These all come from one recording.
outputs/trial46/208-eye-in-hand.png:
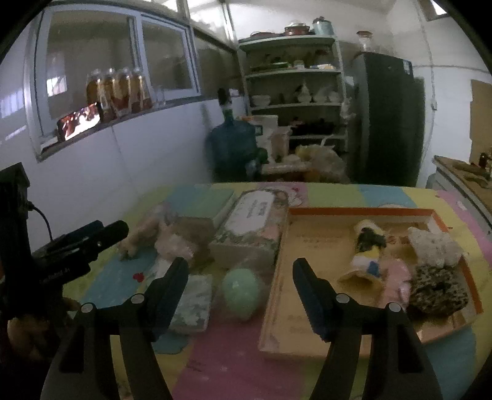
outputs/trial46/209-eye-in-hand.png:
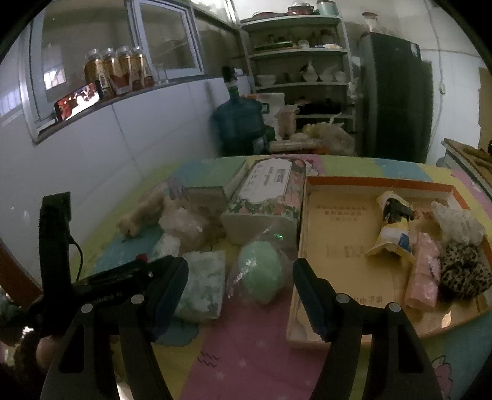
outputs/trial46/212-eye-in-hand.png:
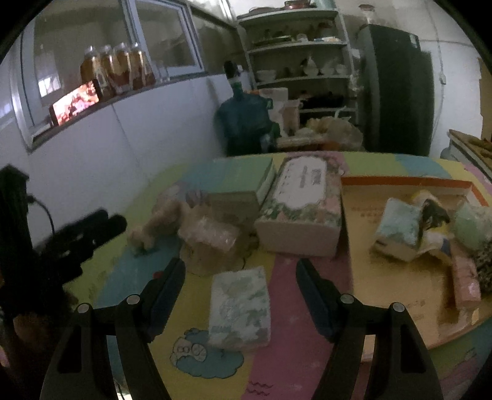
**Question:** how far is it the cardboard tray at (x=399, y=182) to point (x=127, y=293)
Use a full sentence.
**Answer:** The cardboard tray at (x=399, y=182) and point (x=127, y=293) are 41.7 cm apart.

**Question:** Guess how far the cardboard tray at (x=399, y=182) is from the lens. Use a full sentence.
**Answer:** Along the camera's viewing axis, the cardboard tray at (x=399, y=182) is 20.0 cm out.

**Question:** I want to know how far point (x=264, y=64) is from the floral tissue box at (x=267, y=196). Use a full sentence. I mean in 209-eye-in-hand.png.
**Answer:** The straight-line distance between point (x=264, y=64) and the floral tissue box at (x=267, y=196) is 204.5 cm.

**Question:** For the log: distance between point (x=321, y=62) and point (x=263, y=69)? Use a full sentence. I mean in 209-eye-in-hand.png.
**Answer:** Going straight from point (x=321, y=62) to point (x=263, y=69) covers 62.3 cm.

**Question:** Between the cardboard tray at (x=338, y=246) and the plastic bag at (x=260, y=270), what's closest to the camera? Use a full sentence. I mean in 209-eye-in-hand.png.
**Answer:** For the cardboard tray at (x=338, y=246) versus the plastic bag at (x=260, y=270), closer to the camera is the plastic bag.

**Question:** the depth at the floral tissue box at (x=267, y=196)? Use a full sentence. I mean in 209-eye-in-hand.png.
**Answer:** The floral tissue box at (x=267, y=196) sits 20.7 cm from the camera.

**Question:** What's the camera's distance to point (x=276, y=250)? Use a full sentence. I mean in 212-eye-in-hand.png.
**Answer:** Point (x=276, y=250) is at a depth of 20.3 cm.

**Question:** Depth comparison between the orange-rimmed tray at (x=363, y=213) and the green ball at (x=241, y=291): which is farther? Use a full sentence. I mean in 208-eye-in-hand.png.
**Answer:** When the orange-rimmed tray at (x=363, y=213) and the green ball at (x=241, y=291) are compared by camera distance, the farther is the orange-rimmed tray.

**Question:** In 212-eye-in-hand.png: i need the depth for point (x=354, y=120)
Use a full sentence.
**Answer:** As far as I can tell, point (x=354, y=120) is 148.8 cm from the camera.

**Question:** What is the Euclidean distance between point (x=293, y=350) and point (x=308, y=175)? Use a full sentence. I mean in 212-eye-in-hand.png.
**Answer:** A string stretched from point (x=293, y=350) to point (x=308, y=175) would measure 18.2 cm.

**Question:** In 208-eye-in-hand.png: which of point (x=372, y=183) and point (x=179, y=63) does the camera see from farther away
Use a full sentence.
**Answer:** Out of point (x=372, y=183) and point (x=179, y=63), the one further from the camera is point (x=372, y=183).

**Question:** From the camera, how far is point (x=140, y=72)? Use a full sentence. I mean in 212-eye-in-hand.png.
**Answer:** The distance between the lens and point (x=140, y=72) is 40.5 cm.

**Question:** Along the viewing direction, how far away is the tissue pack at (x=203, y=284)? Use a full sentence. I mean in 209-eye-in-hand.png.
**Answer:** The camera's distance to the tissue pack at (x=203, y=284) comes out to 17.4 cm.

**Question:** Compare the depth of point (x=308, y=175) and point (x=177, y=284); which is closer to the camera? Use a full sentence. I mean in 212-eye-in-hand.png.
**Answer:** Out of point (x=308, y=175) and point (x=177, y=284), closest to the camera is point (x=177, y=284).

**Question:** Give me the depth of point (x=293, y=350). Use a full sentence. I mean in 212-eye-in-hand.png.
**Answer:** Measured from the camera, point (x=293, y=350) is 12.3 cm away.

